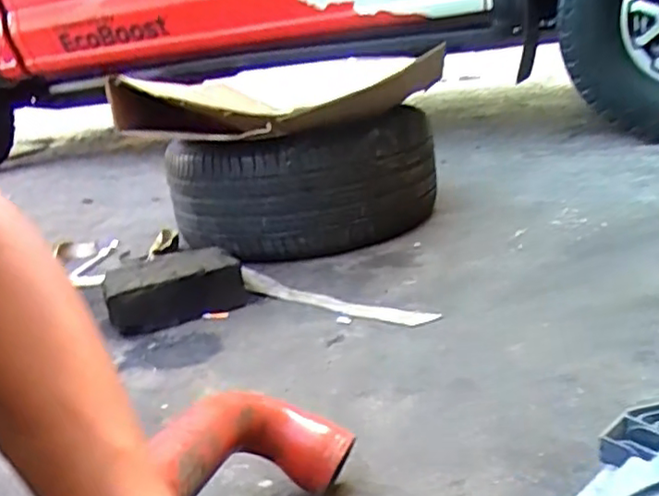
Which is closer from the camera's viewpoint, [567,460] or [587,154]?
[567,460]

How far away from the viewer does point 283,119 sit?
137.3 cm

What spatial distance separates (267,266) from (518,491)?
101.0 cm

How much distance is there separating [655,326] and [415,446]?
44.4 cm

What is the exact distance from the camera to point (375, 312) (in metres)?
1.175

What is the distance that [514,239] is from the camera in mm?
1421

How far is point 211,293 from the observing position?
1.244 m

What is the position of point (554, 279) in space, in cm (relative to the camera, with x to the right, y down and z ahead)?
(43.4, 6.0, 121.5)

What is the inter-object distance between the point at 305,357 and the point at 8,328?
2.484ft

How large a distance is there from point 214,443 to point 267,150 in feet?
3.051

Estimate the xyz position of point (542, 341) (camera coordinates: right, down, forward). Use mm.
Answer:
(326, 144, 964)

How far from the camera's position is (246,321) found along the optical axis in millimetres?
1237

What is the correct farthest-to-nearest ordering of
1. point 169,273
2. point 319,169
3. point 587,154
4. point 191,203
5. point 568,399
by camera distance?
point 587,154 → point 191,203 → point 319,169 → point 169,273 → point 568,399

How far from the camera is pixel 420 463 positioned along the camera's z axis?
750 mm

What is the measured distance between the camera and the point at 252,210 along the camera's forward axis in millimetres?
1509

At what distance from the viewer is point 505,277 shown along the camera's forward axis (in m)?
1.256

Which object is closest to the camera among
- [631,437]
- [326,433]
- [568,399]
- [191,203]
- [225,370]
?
[631,437]

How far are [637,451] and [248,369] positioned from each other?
62.8cm

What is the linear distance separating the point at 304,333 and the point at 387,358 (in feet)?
0.688

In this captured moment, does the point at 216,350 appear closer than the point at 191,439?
No

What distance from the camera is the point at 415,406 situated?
2.793 ft

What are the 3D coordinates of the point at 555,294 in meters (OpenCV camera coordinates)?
(0.412, 0.085, 1.150)
